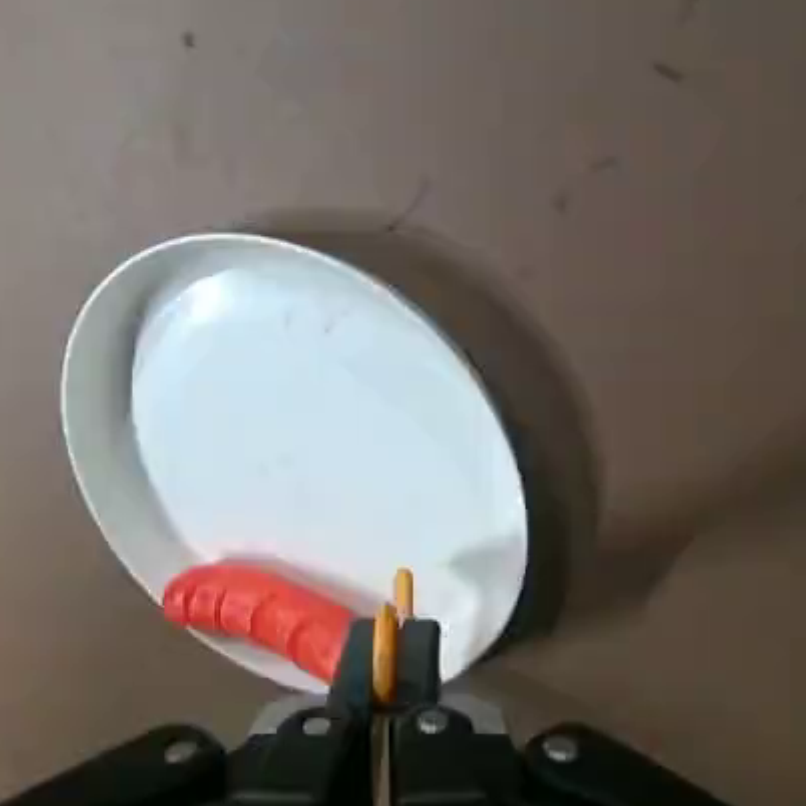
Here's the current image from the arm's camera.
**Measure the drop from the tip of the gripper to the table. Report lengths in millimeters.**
Around 101 mm.

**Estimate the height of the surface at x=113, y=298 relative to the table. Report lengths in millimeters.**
Around 16 mm.

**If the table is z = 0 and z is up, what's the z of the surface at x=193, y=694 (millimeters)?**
Around 0 mm.

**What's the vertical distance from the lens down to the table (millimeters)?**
Around 209 mm.

